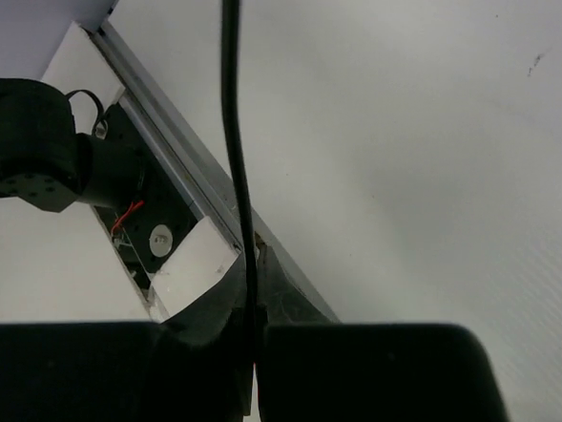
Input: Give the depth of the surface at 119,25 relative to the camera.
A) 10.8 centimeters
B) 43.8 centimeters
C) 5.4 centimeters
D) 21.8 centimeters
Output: B) 43.8 centimeters
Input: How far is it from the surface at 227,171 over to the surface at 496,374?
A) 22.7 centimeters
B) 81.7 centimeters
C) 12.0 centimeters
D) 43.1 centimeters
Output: A) 22.7 centimeters
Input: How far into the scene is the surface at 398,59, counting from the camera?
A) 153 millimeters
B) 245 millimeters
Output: B) 245 millimeters
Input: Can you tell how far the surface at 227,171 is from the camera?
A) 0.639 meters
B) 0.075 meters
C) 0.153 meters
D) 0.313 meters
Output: D) 0.313 meters
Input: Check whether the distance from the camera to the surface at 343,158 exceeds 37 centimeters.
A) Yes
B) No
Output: B) No
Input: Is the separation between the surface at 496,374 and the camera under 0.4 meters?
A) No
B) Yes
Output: B) Yes
